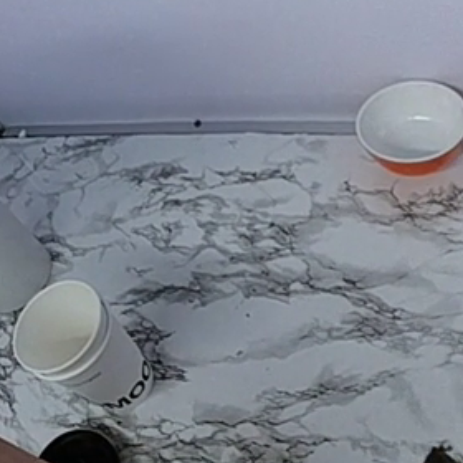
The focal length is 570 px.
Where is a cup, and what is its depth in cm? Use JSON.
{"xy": [70, 341], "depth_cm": 47.4}
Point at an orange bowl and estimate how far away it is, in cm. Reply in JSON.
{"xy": [412, 124], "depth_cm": 56.0}
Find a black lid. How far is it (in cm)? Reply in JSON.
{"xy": [81, 452], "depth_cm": 50.2}
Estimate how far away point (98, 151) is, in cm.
82.3
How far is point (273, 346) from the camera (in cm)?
50.6
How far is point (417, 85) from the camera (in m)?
0.55
